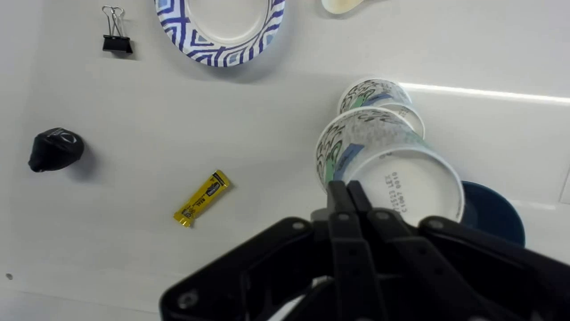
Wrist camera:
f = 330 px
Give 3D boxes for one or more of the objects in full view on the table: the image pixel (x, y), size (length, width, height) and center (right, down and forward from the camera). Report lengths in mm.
black binder clip: [116, 41], [59, 34, 16], [-216, -168, 421] mm

